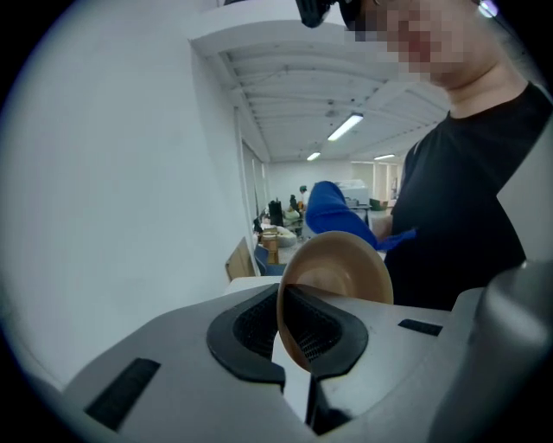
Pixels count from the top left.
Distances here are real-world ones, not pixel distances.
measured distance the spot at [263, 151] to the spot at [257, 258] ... 3742 millimeters.
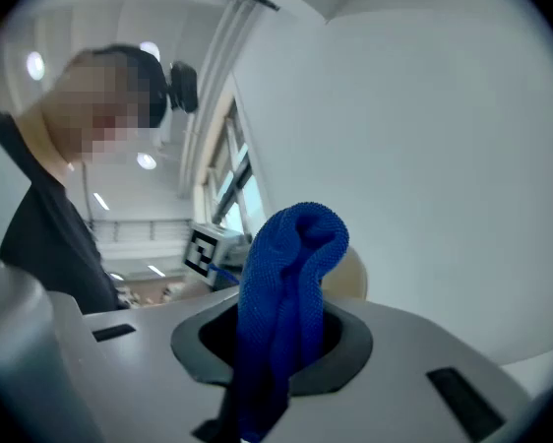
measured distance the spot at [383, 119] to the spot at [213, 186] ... 4095 millimeters.
